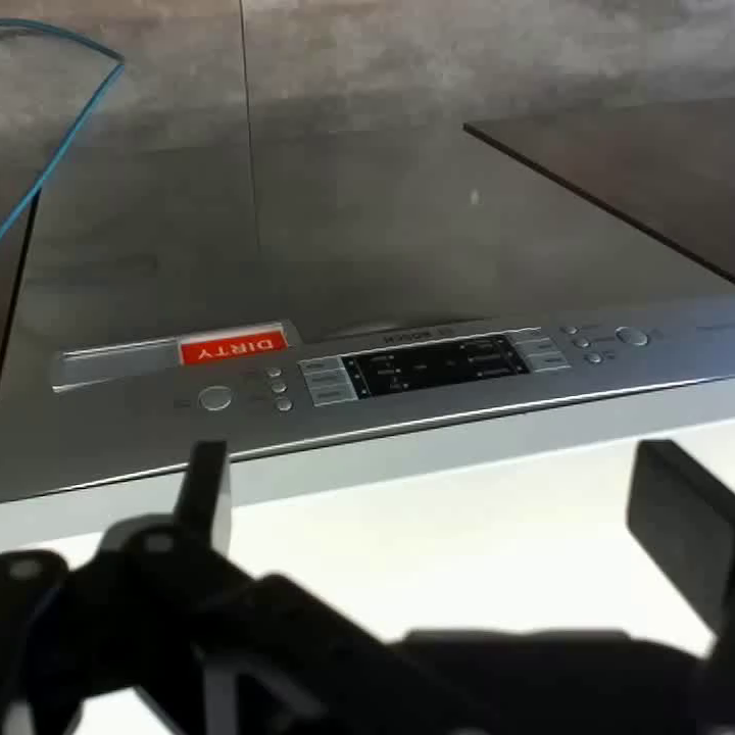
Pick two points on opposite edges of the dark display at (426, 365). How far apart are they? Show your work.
Physical size ≈ 11.7 cm
Edge pixels: (350, 377), (515, 352)
Size in pixels = √((515 − 350)² + (377 − 352)²) = 167 px
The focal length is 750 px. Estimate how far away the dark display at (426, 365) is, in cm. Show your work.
Depth = focal length × physical size ÷ size in pixels = 750 × 11.7 ÷ 167 = 52.5 cm
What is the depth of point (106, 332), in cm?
57.9
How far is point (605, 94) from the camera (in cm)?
123.3
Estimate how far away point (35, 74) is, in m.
1.051
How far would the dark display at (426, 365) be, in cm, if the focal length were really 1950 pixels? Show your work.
Depth = focal length × physical size ÷ size in pixels = 1950 × 11.7 ÷ 167 = 136.6 cm
